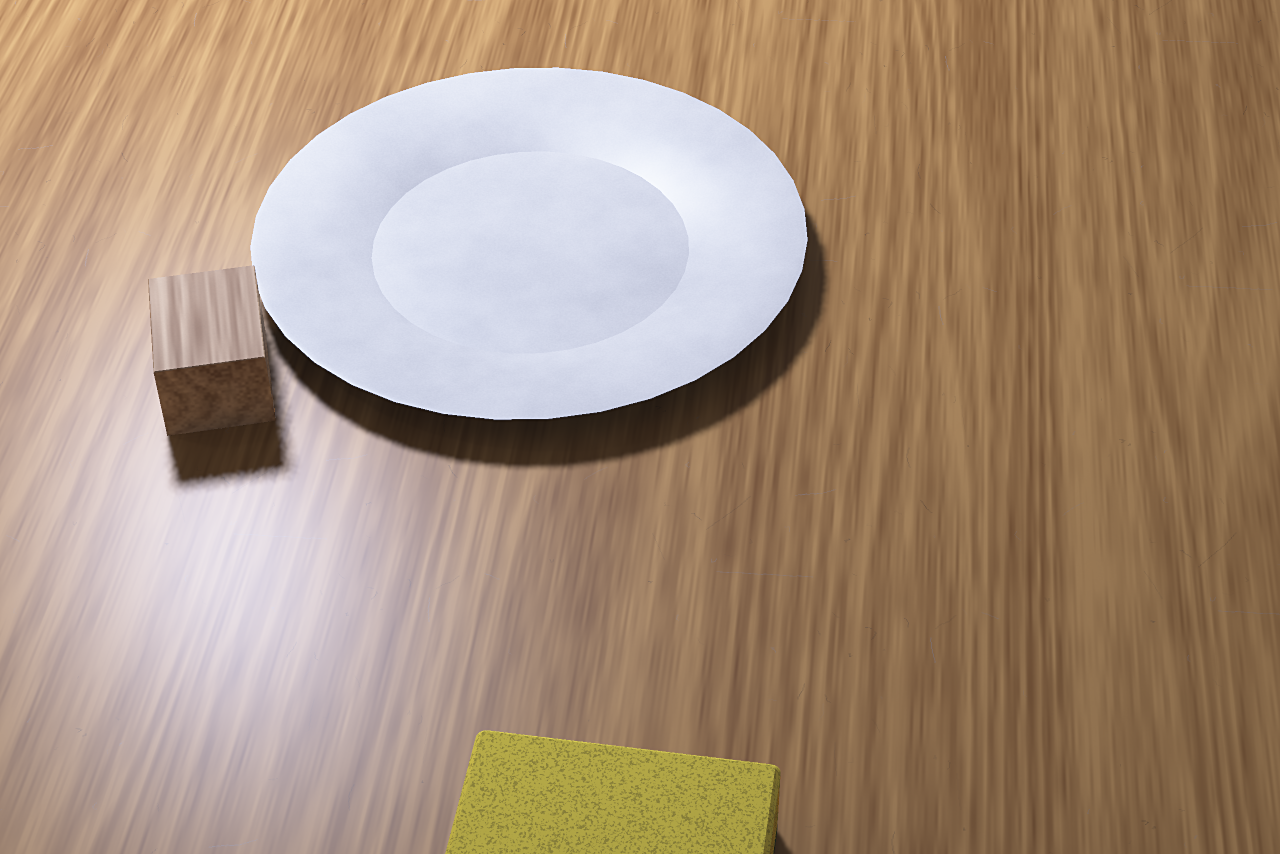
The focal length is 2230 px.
Depth estimate for the plate seen at (529, 243), please. Use a full sentence. Answer: Seen from the camera, the plate seen at (529, 243) lies at a depth of 101.9 cm.
From this vantage point, how far off is the block seen at (210, 350)? Use a full sentence. Answer: The distance from the camera to the block seen at (210, 350) is 91.9 cm.
How far from the spot at (1227, 594) is the block seen at (210, 350)? Use a full sentence. Answer: The 3D distance between the block seen at (210, 350) and the spot at (1227, 594) comes to 42.1 cm.
Please estimate how far the plate seen at (529, 243) lies from the spot at (585, 187). Use a full sentence. Answer: In the real scene, the plate seen at (529, 243) and the spot at (585, 187) are separated by 4.8 cm, point to point.
How far off is the spot at (566, 245) from whoever took this picture? Use a full sentence. Answer: The picture puts the spot at (566, 245) at a depth of 101.8 cm.
How far away from the viewer does the spot at (671, 333) sit? Use a full sentence. Answer: The spot at (671, 333) has a depth from the camera of 96.5 cm.
